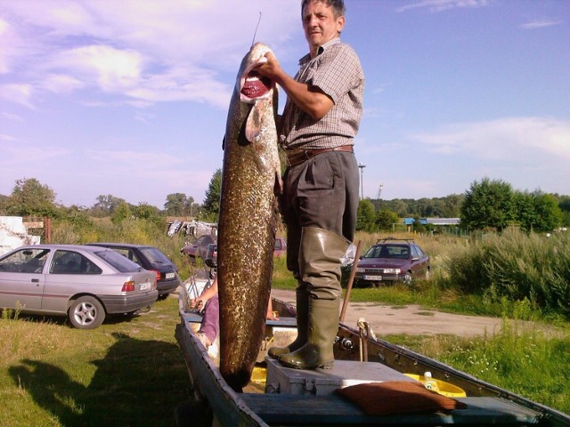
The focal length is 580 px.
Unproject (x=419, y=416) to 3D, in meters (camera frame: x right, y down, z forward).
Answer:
(0.64, 0.98, 2.78)

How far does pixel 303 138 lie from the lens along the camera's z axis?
354cm

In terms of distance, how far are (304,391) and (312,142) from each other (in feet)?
4.76

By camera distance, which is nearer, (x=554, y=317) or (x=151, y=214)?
(x=554, y=317)

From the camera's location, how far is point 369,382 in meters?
3.23

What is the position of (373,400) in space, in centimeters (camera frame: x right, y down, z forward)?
(43, 92, 283)

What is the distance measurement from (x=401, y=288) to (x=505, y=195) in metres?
28.8

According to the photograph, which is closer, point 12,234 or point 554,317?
point 554,317

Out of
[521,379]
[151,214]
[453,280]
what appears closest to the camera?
[521,379]

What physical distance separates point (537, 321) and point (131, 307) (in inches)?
361

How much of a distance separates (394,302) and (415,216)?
49.3 m

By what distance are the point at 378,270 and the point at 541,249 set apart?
614 cm

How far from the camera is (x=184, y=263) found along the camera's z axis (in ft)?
79.6

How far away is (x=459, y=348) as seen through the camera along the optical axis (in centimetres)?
922

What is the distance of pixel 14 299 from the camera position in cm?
1262

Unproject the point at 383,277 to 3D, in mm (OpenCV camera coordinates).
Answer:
(3546, 2294, 20891)

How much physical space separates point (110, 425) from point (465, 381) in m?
4.16

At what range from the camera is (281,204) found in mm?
3656

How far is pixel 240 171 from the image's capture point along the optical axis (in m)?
3.16

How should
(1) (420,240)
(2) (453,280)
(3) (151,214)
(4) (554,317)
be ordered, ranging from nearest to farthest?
(4) (554,317), (2) (453,280), (1) (420,240), (3) (151,214)

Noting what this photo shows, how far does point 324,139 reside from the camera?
3.49 m

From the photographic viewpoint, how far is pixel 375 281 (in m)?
21.1

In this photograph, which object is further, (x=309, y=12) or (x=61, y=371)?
(x=61, y=371)
